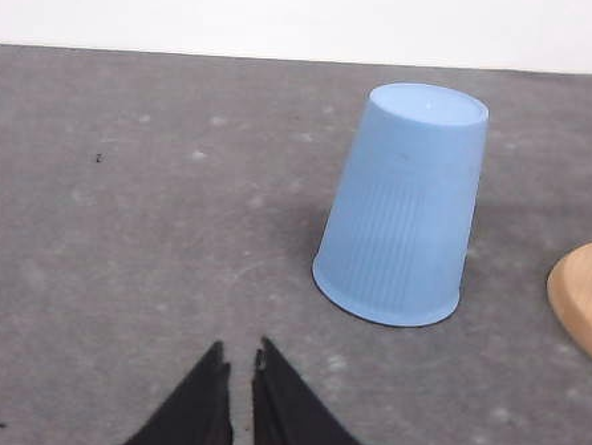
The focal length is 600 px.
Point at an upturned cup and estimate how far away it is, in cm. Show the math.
Location: (404, 207)
Edge pixels: (378, 322), (420, 84)
Size in pixels = √((420 − 378)² + (322 − 84)²) = 242 px
Physical size ≈ 12.8 cm
Distance from the camera = focal length × physical size ÷ size in pixels = 600 × 12.8 ÷ 242 = 31.7 cm
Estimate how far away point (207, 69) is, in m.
0.674
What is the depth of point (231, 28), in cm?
70.7
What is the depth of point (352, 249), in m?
0.323
